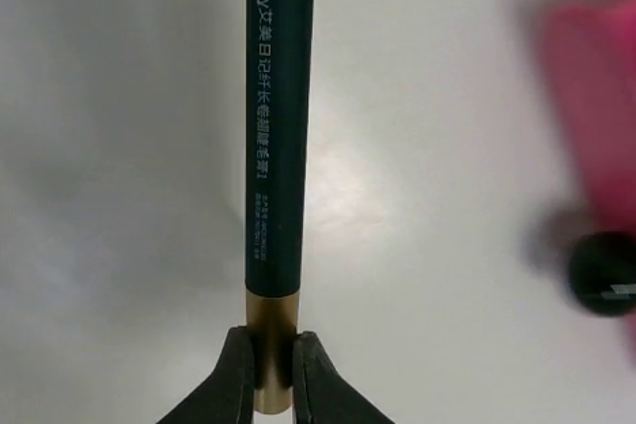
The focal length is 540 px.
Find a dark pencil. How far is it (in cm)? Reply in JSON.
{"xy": [279, 109], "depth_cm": 10.7}
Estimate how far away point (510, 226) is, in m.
0.195
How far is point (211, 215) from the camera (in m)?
0.175
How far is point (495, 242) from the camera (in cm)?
19.7
